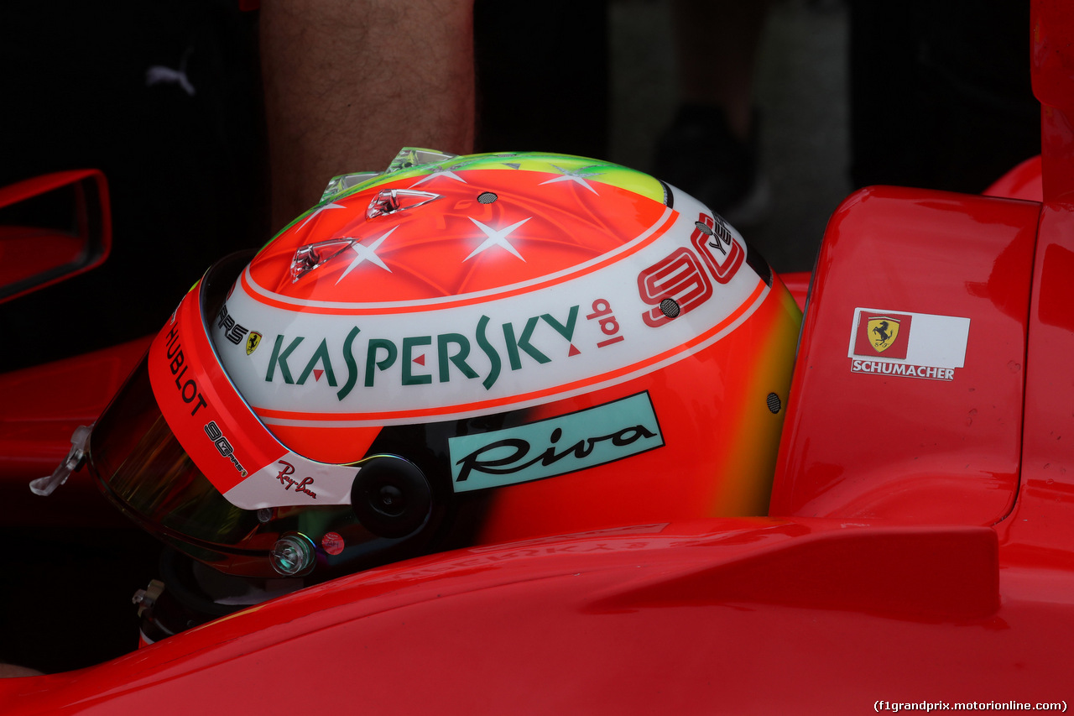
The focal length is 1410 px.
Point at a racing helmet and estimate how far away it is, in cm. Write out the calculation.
Location: (457, 370)
Opposite edges: (92, 440), (796, 305)
Apparent size = sqrt((796 - 92)^2 + (440 - 305)^2) = 717 px
Real size ≈ 33.7 cm
Depth = focal length * real size / apparent size = 1410 * 33.7 / 717 = 66.3 cm
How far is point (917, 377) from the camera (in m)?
0.623
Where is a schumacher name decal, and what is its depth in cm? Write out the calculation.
Location: (908, 344)
Opposite edges: (851, 340), (965, 347)
Apparent size = sqrt((965 - 851)^2 + (347 - 340)^2) = 114 px
Real size ≈ 5.1 cm
Depth = focal length * real size / apparent size = 1410 * 5.1 / 114 = 63.1 cm
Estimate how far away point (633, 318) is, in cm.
65.4
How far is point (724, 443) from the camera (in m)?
0.663
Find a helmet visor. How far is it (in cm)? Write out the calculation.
Location: (214, 456)
Opposite edges: (138, 366), (325, 566)
Apparent size = sqrt((325 - 138)^2 + (566 - 366)^2) = 274 px
Real size ≈ 13.2 cm
Depth = focal length * real size / apparent size = 1410 * 13.2 / 274 = 67.9 cm
